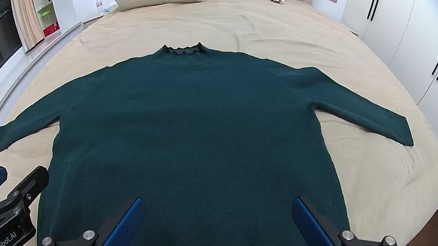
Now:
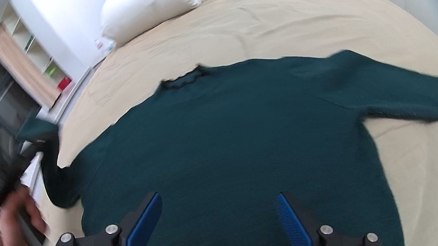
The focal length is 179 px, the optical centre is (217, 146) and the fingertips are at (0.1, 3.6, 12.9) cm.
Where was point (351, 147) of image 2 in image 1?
[301, 119]
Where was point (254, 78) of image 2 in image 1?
[241, 64]
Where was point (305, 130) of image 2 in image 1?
[271, 102]
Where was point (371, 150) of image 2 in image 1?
[316, 126]
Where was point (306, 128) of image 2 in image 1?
[272, 101]
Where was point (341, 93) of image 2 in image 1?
[301, 90]
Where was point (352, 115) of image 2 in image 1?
[306, 103]
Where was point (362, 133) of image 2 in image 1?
[311, 114]
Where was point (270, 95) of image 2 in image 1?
[250, 77]
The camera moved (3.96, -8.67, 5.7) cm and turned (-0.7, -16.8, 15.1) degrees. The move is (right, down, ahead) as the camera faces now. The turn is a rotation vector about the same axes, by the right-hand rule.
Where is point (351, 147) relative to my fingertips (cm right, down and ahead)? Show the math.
In image 1: (301, 119)
Lens distortion: too large to triangulate
Depth by eye ≈ 14.9 cm
Right of the camera ≈ 14.0 cm
Down from the camera ≈ 0.0 cm
Offset = (right, down, depth) - fingertips = (14.0, 0.0, 14.9) - (0.1, 3.6, 12.9) = (13.9, -3.6, 2.0) cm
If I closed now, would that point be between the fingertips? no
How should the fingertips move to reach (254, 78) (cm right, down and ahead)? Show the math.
In image 1: (241, 64)
Lens distortion: too large to triangulate
Depth by eye ≈ 25.2 cm
Right of the camera ≈ 5.6 cm
Down from the camera ≈ -10.3 cm
Offset = (right, down, depth) - fingertips = (5.6, -10.3, 25.2) - (0.1, 3.6, 12.9) = (5.5, -13.9, 12.3) cm
If I closed now, would that point be between the fingertips? no
